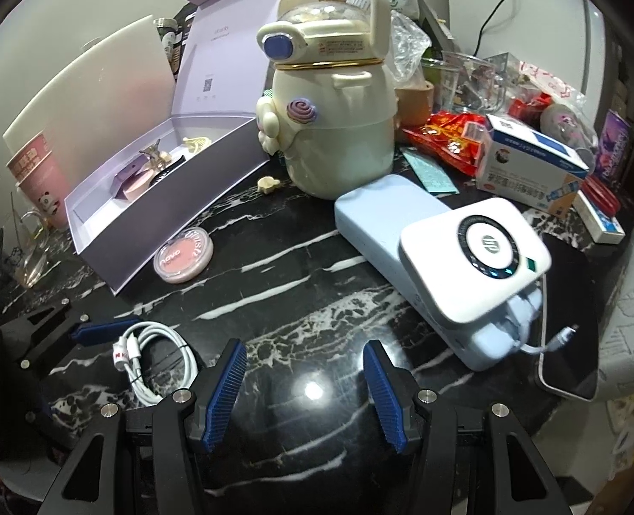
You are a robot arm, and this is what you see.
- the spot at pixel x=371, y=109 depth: 15.3 centimetres
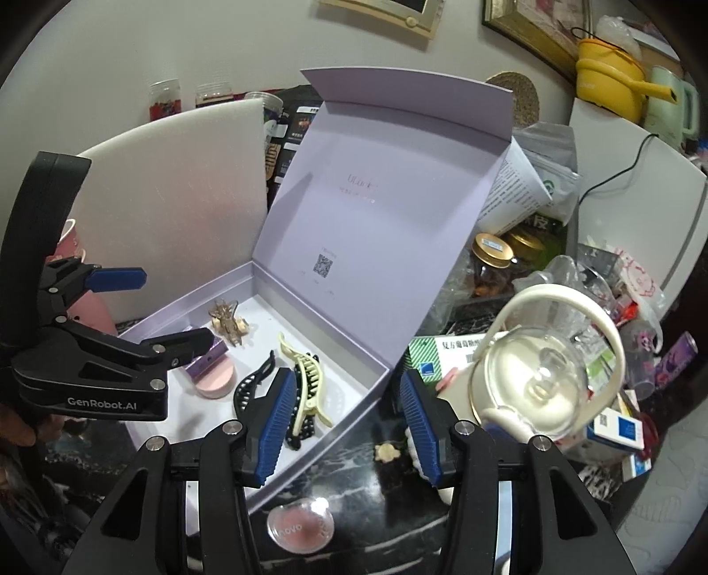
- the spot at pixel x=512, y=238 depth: 32.0 centimetres
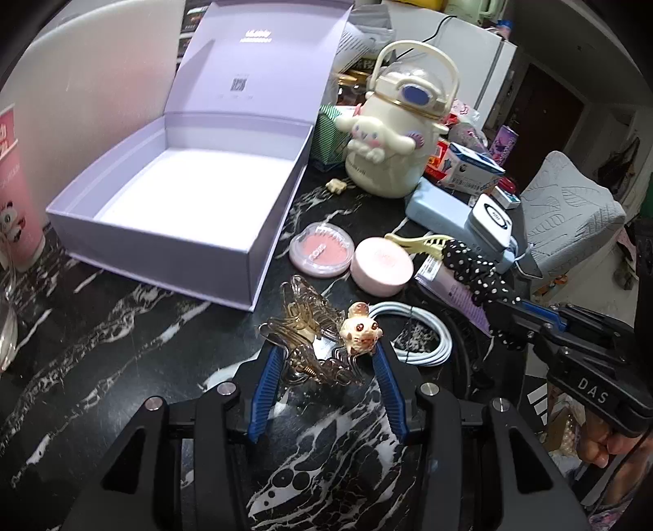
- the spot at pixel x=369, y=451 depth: 12.6 centimetres
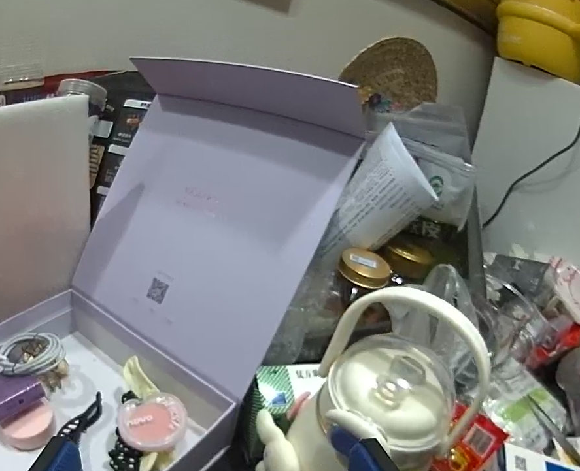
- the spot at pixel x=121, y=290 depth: 34.5 centimetres
